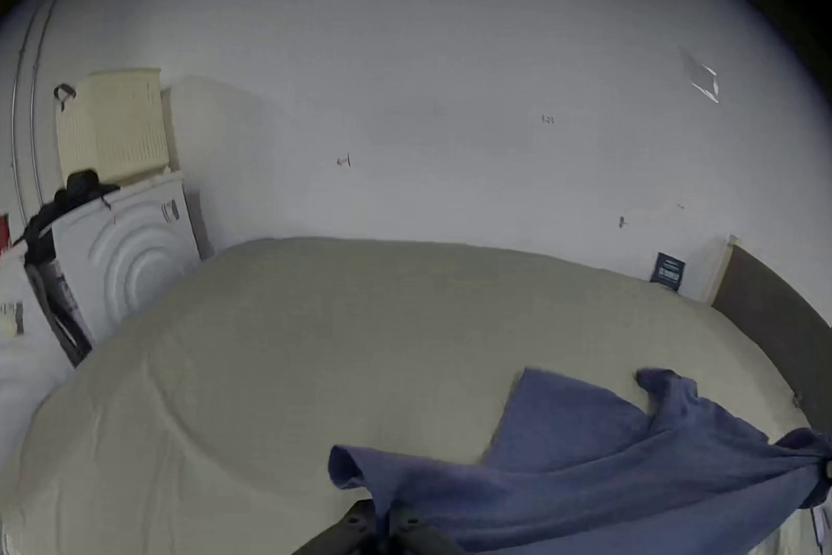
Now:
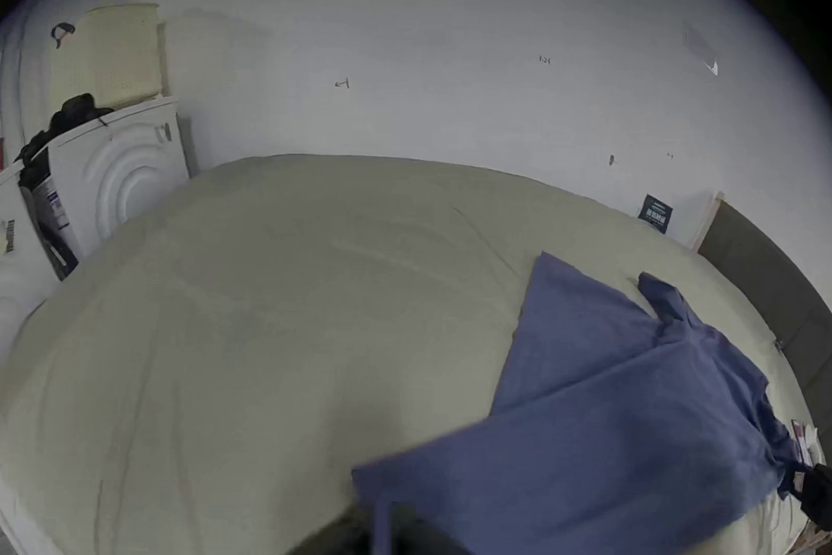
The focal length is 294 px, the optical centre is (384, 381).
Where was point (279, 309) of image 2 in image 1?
[257, 483]
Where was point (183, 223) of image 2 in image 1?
[183, 333]
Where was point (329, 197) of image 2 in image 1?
[322, 314]
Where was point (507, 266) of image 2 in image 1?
[493, 414]
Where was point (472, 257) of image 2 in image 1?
[456, 406]
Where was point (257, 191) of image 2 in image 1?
[255, 297]
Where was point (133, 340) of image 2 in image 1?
[134, 484]
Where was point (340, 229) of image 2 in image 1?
[325, 368]
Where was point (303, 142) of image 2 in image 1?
[309, 224]
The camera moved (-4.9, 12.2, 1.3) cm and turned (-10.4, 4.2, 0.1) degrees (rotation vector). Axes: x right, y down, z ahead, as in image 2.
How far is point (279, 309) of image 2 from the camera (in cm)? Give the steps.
Match in image 1: (257, 483)
Lens distortion: too large to triangulate
Estimated depth ≈ 26.2 cm
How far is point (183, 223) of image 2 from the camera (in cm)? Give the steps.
Match in image 1: (183, 333)
Lens distortion: too large to triangulate
Estimated depth ≈ 42.0 cm
